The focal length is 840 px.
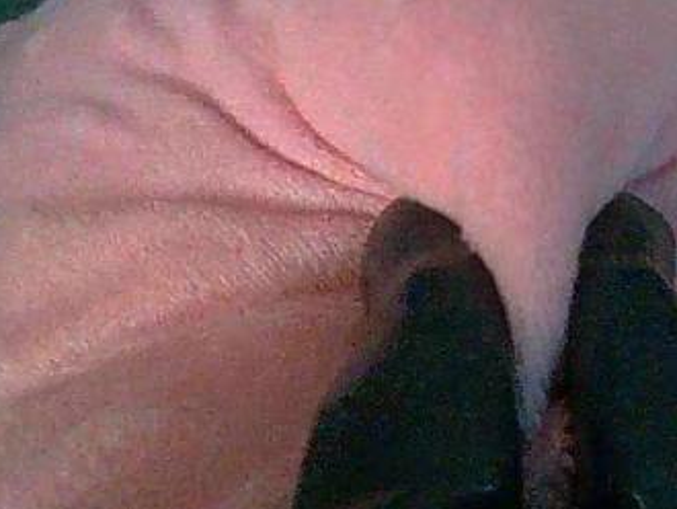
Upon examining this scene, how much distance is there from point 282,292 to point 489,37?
40mm

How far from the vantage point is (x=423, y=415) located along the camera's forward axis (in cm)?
6.1

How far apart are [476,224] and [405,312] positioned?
0.50 inches

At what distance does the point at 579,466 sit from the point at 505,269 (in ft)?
0.060

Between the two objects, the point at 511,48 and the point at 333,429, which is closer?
the point at 333,429

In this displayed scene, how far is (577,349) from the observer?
2.58 inches

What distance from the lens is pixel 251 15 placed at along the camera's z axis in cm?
11.9

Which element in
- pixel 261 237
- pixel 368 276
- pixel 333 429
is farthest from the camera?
pixel 261 237

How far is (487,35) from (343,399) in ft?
0.145

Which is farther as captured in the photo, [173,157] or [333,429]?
[173,157]

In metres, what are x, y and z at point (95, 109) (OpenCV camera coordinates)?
(-0.036, -0.022, 0.128)

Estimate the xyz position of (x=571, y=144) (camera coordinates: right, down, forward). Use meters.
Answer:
(0.023, -0.011, 0.079)

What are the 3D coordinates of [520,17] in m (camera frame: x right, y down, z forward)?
(0.020, -0.026, 0.088)

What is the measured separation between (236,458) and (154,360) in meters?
0.019

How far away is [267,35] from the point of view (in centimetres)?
11.5

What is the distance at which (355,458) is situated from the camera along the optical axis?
61mm

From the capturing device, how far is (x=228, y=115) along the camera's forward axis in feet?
0.386

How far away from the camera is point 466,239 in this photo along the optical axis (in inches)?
3.04

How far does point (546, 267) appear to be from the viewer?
71 millimetres

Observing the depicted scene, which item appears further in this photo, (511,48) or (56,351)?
(56,351)

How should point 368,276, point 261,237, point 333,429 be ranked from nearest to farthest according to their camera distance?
point 333,429 < point 368,276 < point 261,237

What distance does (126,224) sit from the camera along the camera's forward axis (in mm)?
114

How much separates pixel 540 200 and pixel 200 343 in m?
0.047
